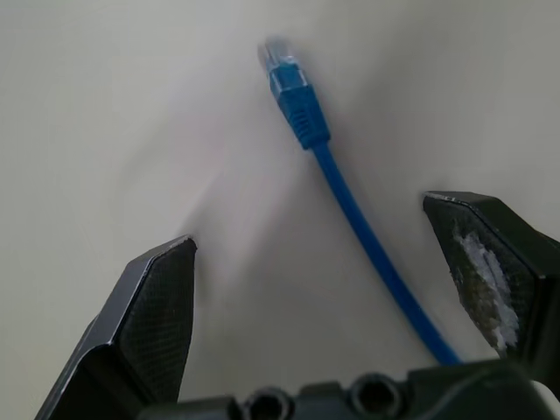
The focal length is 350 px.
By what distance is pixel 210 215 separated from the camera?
0.355 ft

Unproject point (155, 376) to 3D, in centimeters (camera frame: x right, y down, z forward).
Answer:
(-2.5, 3.4, 7.0)

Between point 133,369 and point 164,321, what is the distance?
1.4 centimetres

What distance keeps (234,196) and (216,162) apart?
0.041ft

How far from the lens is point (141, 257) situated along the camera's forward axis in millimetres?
79

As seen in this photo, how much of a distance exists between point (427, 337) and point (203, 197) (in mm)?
77

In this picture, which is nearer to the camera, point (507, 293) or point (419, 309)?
point (507, 293)

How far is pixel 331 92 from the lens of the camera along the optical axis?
0.356 feet

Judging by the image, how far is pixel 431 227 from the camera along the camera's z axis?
100 mm

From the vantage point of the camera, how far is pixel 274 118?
0.109m

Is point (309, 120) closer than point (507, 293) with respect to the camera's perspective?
No

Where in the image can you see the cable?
[349, 202]

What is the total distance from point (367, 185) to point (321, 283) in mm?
33

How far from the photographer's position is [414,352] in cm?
9.5

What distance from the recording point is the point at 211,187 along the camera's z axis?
4.29 inches

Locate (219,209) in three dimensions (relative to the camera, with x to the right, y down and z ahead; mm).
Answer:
(-18, 0, 108)

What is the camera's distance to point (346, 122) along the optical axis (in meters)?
0.107
